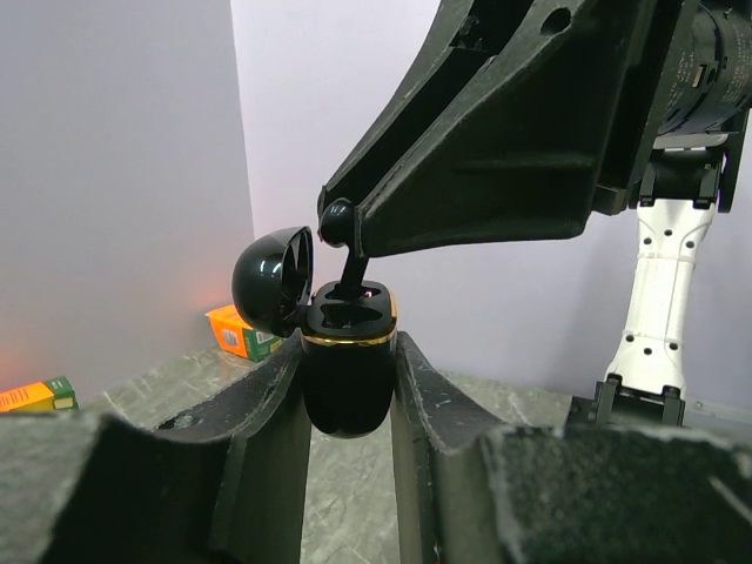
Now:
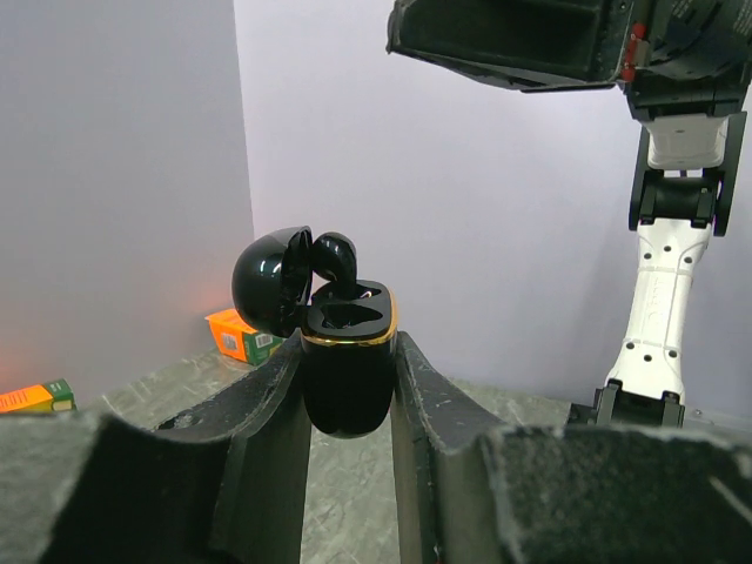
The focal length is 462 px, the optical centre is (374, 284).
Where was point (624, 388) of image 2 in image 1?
[624, 383]
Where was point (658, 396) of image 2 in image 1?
[658, 391]
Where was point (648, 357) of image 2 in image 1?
[648, 351]
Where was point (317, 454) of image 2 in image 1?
[319, 449]
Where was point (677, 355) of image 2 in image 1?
[678, 347]
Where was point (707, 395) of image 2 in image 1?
[708, 387]
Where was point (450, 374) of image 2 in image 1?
[451, 368]
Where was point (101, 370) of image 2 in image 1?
[102, 367]
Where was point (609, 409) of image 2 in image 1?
[609, 404]
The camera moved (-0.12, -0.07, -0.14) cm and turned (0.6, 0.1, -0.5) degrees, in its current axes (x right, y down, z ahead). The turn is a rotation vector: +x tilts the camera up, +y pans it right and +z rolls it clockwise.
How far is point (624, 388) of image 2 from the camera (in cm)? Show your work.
In image 1: (624, 383)
Lens distortion: small
With the camera's turn undone = (624, 383) rotated by (-0.6, -0.1, 0.5) degrees = (623, 390)
Parallax in y = 390 − 388 = 2 px, too small to triangulate
Depth ≈ 42.2 cm
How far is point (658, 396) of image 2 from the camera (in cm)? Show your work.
In image 1: (658, 391)
Lens distortion: small
With the camera's turn undone = (658, 391) rotated by (-0.6, -0.1, 0.5) degrees = (657, 398)
Parallax in y = 398 − 396 = 2 px, too small to triangulate
Depth ≈ 40.7 cm
